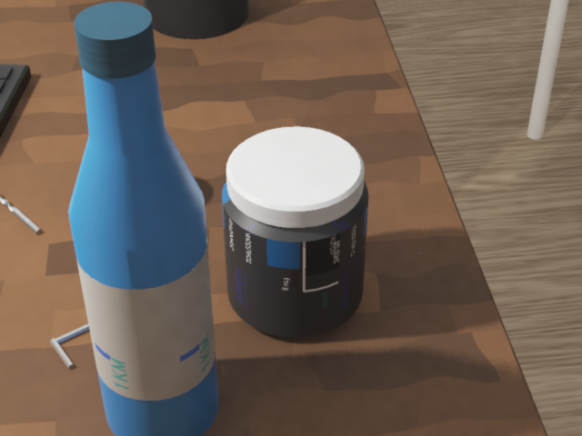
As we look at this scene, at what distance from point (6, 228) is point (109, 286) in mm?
231

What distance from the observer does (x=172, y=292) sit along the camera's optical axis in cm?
45.6

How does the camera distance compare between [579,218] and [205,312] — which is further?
[579,218]

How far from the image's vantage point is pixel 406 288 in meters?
0.614

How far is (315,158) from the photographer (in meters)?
0.551

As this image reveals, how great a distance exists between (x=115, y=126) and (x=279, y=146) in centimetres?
16.1

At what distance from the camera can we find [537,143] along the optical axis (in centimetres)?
183.7

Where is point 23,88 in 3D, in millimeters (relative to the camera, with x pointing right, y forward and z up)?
(-202, 772, 98)

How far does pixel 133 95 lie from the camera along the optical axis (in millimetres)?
404

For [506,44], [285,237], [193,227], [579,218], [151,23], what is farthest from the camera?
[506,44]

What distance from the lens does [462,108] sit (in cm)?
192.2

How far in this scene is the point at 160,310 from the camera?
1.507 ft

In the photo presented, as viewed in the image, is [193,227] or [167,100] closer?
[193,227]

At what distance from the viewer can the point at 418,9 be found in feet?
7.257

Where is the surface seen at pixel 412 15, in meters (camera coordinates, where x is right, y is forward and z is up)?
(0.259, 2.191, 0.432)

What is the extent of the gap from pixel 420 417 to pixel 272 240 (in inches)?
4.80

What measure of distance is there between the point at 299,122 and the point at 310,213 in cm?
23.5

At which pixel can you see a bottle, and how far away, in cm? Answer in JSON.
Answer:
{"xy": [140, 239], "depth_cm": 43.3}
